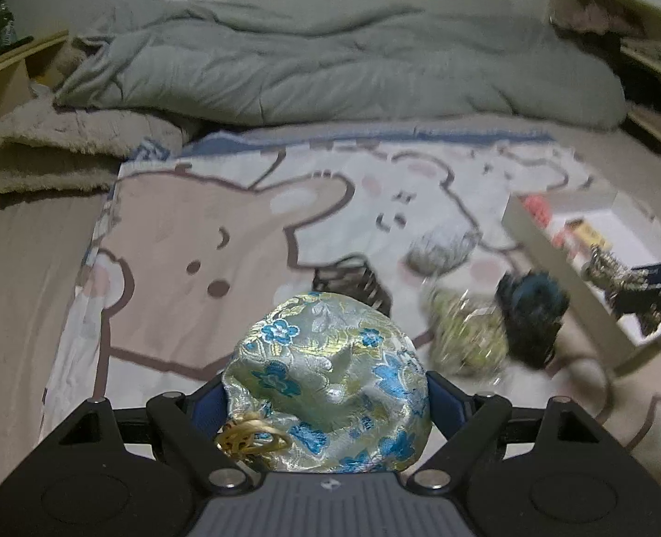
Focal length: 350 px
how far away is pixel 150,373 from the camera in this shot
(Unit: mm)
274 millimeters
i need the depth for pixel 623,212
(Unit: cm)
48.1 centimeters
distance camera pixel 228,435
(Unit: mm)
109 millimeters
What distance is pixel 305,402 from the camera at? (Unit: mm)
118 millimeters
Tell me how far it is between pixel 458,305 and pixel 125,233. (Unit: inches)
15.4 inches
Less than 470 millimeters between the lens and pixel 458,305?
Yes
